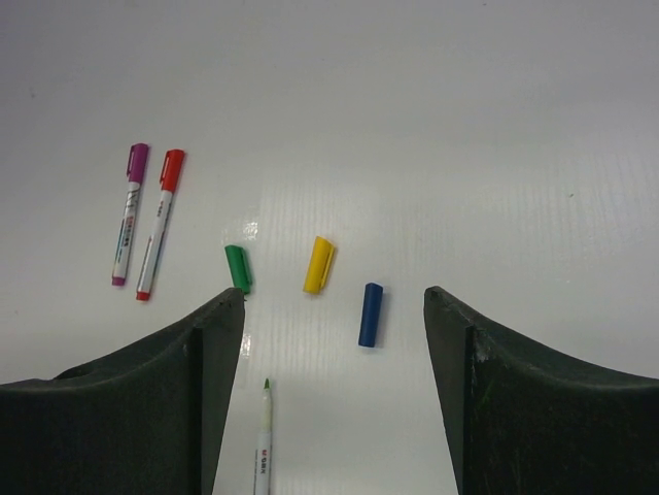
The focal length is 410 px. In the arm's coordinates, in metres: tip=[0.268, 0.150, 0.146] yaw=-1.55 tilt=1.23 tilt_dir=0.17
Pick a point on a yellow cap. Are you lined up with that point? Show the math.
Yellow cap: at (323, 250)
Where the gripper would land if lowered vertically: (412, 331)
Offset right in the picture ≈ -0.059 m
Offset up in the picture ≈ 0.060 m
Picture right, in the arm's axes = (cos(yaw), sin(yaw)) = (cos(-1.55), sin(-1.55)) = (0.021, -1.000)
Picture up, in the arm's axes = (-sin(yaw), cos(yaw)) = (1.000, 0.021)
Move = offset right * picture right + offset up * picture up = -0.059 * (0.021, -1.000) + 0.060 * (1.000, 0.021) = (0.059, 0.060) m
Goal = tip + move = (0.268, 0.150) + (0.059, 0.060) = (0.327, 0.210) m
Length of the move = sqrt(0.059^2 + 0.060^2) = 0.084 m
Lined up (within 0.02 m)? 0.084 >= 0.02, so no
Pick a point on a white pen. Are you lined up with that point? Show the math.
White pen: at (264, 448)
Where the gripper would land if lowered vertically: (412, 331)
Offset right in the picture ≈ -0.107 m
Offset up in the picture ≈ -0.075 m
Picture right, in the arm's axes = (cos(yaw), sin(yaw)) = (cos(-1.55), sin(-1.55)) = (0.021, -1.000)
Picture up, in the arm's axes = (-sin(yaw), cos(yaw)) = (1.000, 0.021)
Move = offset right * picture right + offset up * picture up = -0.107 * (0.021, -1.000) + (-0.075) * (1.000, 0.021) = (-0.077, 0.105) m
Goal = tip + move = (0.268, 0.150) + (-0.077, 0.105) = (0.191, 0.255) m
Length of the move = sqrt((-0.077)^2 + 0.105^2) = 0.130 m
Lined up (within 0.02 m)? 0.130 >= 0.02, so no
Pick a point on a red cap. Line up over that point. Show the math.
Red cap: at (170, 174)
Where the gripper would land if lowered vertically: (412, 331)
Offset right in the picture ≈ -0.211 m
Offset up in the picture ≈ 0.149 m
Picture right, in the arm's axes = (cos(yaw), sin(yaw)) = (cos(-1.55), sin(-1.55)) = (0.021, -1.000)
Picture up, in the arm's axes = (-sin(yaw), cos(yaw)) = (1.000, 0.021)
Move = offset right * picture right + offset up * picture up = -0.211 * (0.021, -1.000) + 0.149 * (1.000, 0.021) = (0.145, 0.214) m
Goal = tip + move = (0.268, 0.150) + (0.145, 0.214) = (0.413, 0.364) m
Length of the move = sqrt(0.145^2 + 0.214^2) = 0.258 m
Lined up already (within 0.02 m)? 0.258 >= 0.02, so no
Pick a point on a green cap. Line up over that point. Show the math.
Green cap: at (237, 257)
Where the gripper would land if lowered vertically: (412, 331)
Offset right in the picture ≈ -0.133 m
Offset up in the picture ≈ 0.063 m
Picture right, in the arm's axes = (cos(yaw), sin(yaw)) = (cos(-1.55), sin(-1.55)) = (0.021, -1.000)
Picture up, in the arm's axes = (-sin(yaw), cos(yaw)) = (1.000, 0.021)
Move = offset right * picture right + offset up * picture up = -0.133 * (0.021, -1.000) + 0.063 * (1.000, 0.021) = (0.060, 0.134) m
Goal = tip + move = (0.268, 0.150) + (0.060, 0.134) = (0.328, 0.284) m
Length of the move = sqrt(0.060^2 + 0.134^2) = 0.147 m
Lined up already (within 0.02 m)? 0.147 >= 0.02, so no
